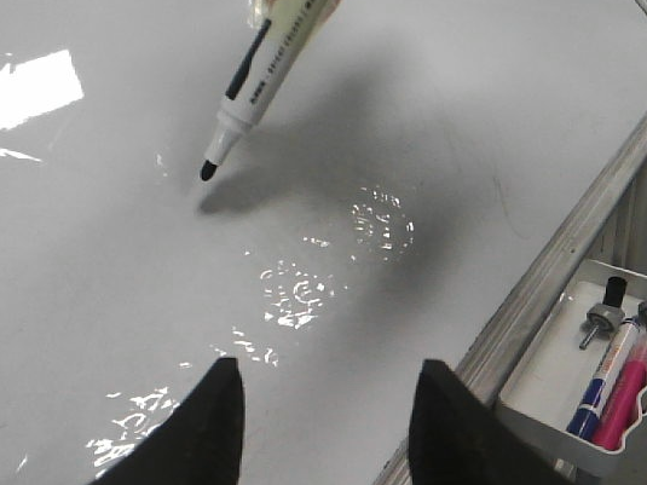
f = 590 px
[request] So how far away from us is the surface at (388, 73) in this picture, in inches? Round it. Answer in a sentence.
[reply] Along the camera's viewing axis, the surface at (388, 73) is 12 inches out.
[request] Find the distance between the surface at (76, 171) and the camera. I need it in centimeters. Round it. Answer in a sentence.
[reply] From where the picture was taken, the surface at (76, 171) is about 20 centimeters away.
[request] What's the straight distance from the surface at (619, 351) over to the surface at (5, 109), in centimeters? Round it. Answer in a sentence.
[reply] A string stretched from the surface at (619, 351) to the surface at (5, 109) would measure 45 centimeters.
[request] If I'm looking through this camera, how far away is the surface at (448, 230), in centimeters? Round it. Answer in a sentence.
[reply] The surface at (448, 230) is at a depth of 29 centimeters.
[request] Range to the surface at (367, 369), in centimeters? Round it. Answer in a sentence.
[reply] Measured from the camera, the surface at (367, 369) is 24 centimeters away.
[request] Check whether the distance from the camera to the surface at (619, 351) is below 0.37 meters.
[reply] No
